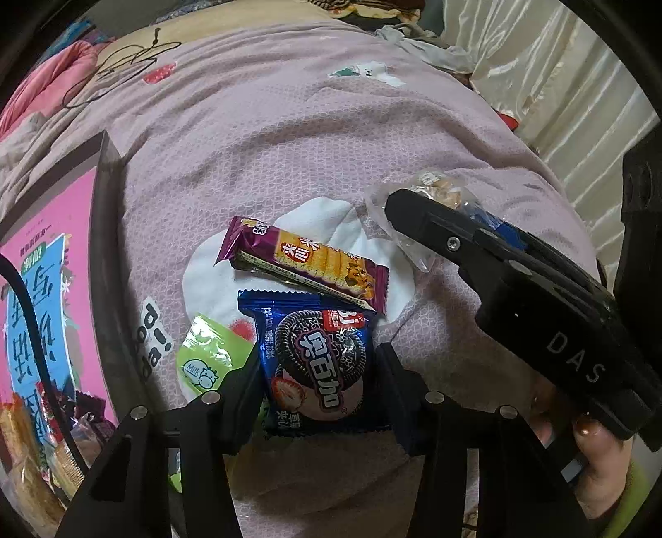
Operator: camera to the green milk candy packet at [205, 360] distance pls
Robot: The depth is 11.3 cm.
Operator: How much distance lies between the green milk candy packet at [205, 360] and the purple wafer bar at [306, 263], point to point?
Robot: approx 7.0 cm
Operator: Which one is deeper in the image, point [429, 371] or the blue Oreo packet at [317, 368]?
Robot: Farther: point [429, 371]
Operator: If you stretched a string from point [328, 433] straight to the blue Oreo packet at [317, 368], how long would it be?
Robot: The distance is about 4.0 cm.
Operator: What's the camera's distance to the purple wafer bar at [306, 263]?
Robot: 11.8 cm.
